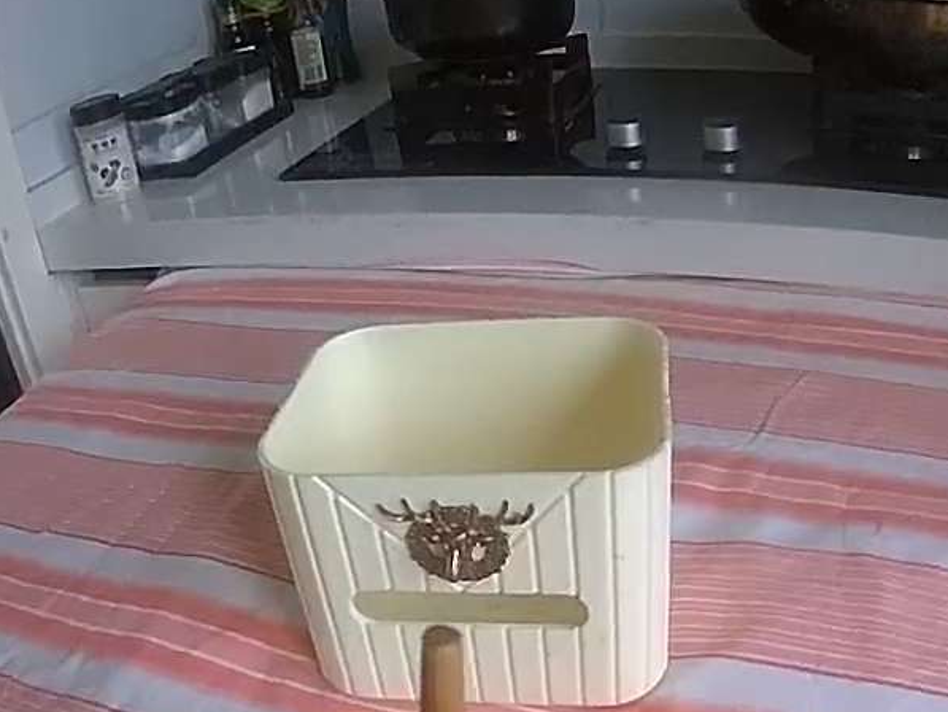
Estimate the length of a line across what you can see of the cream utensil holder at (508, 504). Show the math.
Real size: about 15.4 cm
Edge pixels: (275, 511), (669, 511)
Apparent size = 669 - 275 = 394 px
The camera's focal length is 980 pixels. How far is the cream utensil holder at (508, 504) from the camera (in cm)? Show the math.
Depth = focal length * real size / apparent size = 980 * 15.4 / 394 = 38.3 cm
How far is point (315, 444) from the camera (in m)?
0.438
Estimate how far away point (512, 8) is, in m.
0.901
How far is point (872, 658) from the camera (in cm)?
40.8
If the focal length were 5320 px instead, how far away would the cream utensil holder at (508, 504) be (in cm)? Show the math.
Depth = focal length * real size / apparent size = 5320 * 15.4 / 394 = 207.9 cm
